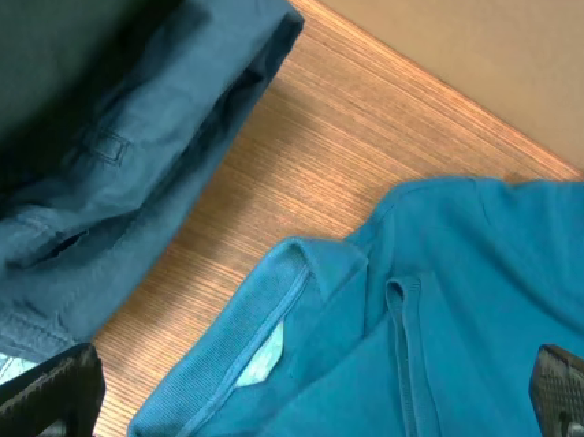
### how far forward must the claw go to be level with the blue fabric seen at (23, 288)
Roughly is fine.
About 0.10 m.

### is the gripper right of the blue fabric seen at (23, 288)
Yes.

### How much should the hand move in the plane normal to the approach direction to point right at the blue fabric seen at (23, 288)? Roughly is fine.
0.14 m left and 0.05 m down.

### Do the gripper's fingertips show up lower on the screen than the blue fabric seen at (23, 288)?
Yes.

